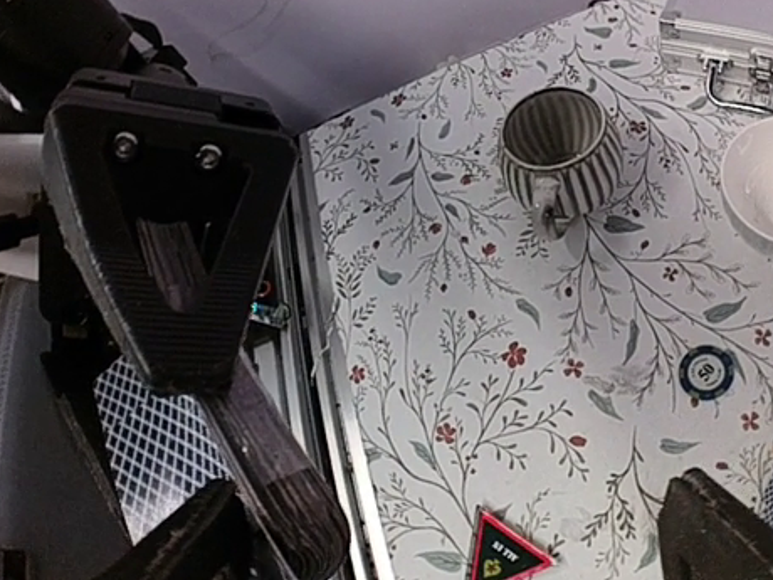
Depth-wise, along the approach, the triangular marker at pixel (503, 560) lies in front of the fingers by 14.0 cm.
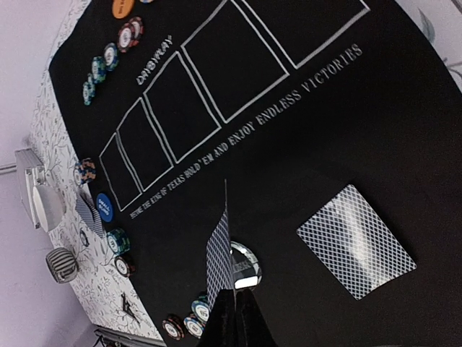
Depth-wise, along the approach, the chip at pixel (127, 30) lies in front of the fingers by 24.9 cm.
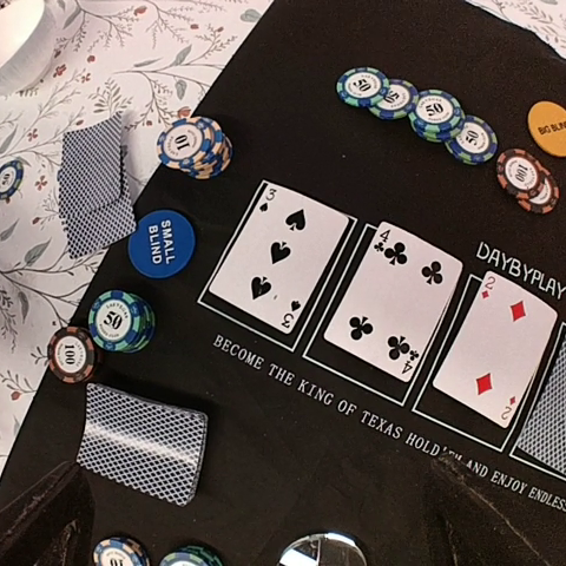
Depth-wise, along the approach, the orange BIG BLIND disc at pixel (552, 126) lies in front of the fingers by 20.0 cm.
